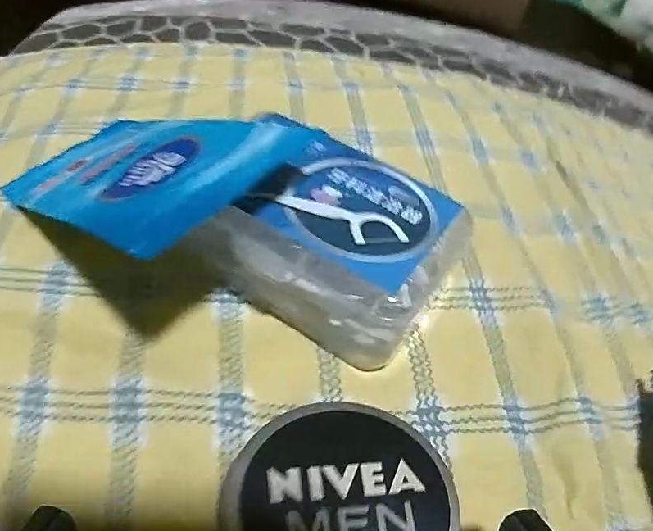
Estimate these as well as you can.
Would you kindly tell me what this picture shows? A shiny blue sachet leans on a clear plastic box with a blue label showing a floss pick, near a round black Nivea Men container on a yellow and blue checked cloth.
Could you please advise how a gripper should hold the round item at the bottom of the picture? Gently, by opposite sides of its rim
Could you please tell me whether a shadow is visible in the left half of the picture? Yes, there is a dark shadow in the left half.
Can you tell how far pixel [175, 401] is from the camera, in millimeters? A rough figure will do. Format: JSON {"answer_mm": 129}
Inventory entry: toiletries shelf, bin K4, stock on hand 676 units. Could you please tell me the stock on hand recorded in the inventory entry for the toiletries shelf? 676 units
